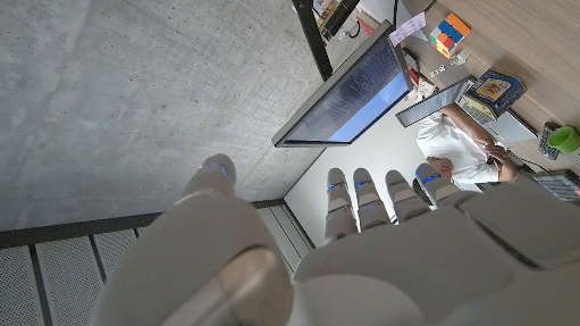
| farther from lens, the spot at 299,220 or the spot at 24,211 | The spot at 299,220. |
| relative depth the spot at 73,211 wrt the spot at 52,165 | 0.22 m. |
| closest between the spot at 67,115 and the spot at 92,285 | The spot at 67,115. |
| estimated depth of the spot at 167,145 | 1.36 m. |
